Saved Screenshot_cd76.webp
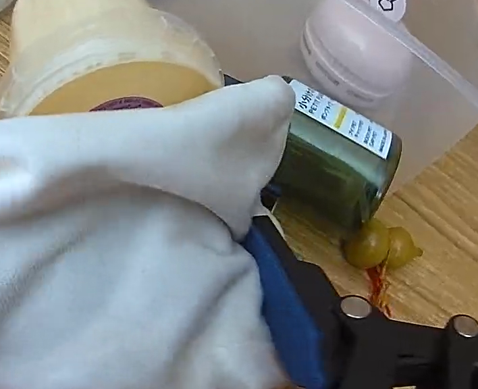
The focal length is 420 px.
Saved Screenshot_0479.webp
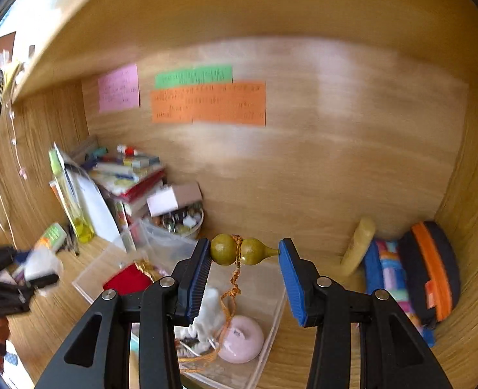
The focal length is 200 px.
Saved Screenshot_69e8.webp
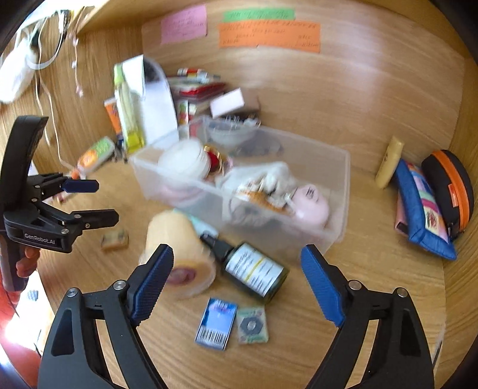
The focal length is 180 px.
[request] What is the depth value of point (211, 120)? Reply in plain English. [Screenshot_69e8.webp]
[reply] Measured from the camera, point (211, 120) is 304mm away.
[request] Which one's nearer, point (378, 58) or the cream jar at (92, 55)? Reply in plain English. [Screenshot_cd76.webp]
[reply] Out of point (378, 58) and the cream jar at (92, 55), closest to the camera is the cream jar at (92, 55).
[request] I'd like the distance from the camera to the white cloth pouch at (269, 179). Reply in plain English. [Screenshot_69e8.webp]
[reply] The white cloth pouch at (269, 179) lies at roughly 183mm from the camera.
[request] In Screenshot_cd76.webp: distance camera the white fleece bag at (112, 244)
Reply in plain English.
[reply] The white fleece bag at (112, 244) appears at a camera distance of 87mm.
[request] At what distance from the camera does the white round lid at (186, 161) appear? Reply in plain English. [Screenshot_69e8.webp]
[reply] The distance between the lens and the white round lid at (186, 161) is 212mm.
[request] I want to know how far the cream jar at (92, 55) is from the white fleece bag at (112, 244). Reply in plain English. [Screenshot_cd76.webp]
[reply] Measured point to point, the cream jar at (92, 55) and the white fleece bag at (112, 244) are 42mm apart.
